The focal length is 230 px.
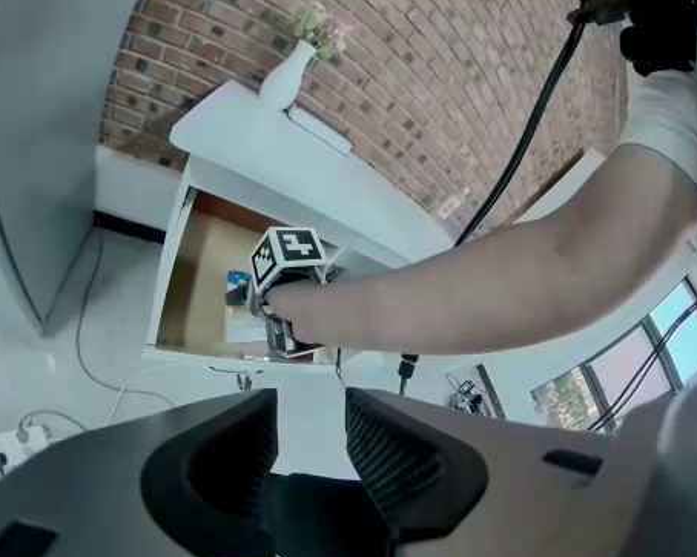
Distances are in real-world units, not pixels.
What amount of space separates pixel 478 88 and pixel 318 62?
729mm

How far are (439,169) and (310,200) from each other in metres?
1.059

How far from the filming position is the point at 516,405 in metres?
2.399

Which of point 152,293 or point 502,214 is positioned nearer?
point 152,293

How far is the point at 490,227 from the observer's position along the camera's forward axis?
1.669 metres

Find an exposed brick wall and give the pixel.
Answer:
(436,26)

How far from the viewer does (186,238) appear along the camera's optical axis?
0.405m

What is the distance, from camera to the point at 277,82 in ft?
1.780

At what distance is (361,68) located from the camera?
2.196ft

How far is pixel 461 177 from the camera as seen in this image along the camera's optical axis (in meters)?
1.211

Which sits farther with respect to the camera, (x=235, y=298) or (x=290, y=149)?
(x=290, y=149)

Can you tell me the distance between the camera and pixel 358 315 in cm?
23.0

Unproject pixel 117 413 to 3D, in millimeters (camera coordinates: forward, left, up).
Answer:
(460, 722, -446)

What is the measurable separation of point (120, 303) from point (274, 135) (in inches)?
33.70

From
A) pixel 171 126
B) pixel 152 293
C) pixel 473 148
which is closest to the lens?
pixel 171 126

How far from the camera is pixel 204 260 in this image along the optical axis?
0.427 meters

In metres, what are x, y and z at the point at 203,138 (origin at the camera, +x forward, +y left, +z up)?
(0.232, 0.180, 0.181)

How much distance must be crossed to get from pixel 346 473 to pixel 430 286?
3.664ft
